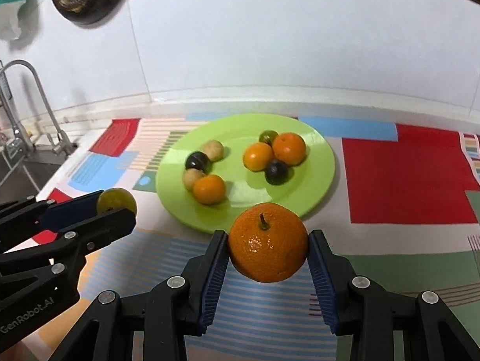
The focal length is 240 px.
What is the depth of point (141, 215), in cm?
25.5
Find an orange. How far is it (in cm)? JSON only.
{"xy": [267, 242], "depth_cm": 10.1}
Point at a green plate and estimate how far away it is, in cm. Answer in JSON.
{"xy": [308, 182], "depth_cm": 26.2}
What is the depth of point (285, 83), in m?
0.352
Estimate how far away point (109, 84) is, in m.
0.391
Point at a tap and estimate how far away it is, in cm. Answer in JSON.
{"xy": [63, 144], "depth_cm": 38.3}
